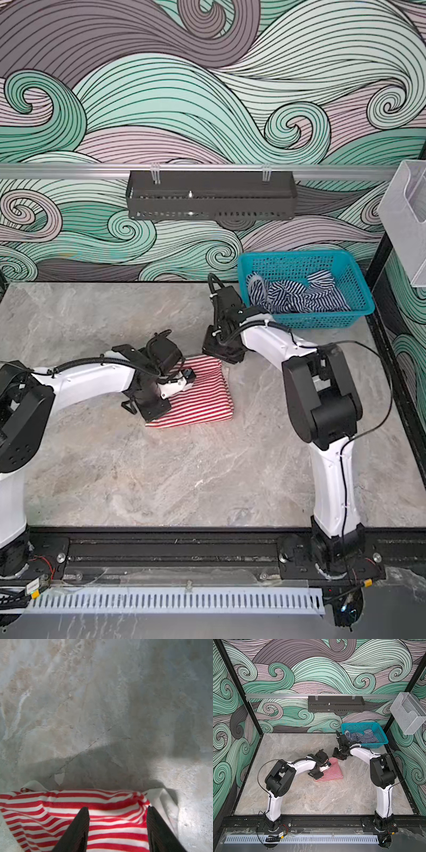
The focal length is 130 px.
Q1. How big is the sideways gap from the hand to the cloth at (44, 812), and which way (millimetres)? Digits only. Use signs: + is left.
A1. 81

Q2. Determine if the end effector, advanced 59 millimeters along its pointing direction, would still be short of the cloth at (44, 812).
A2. no

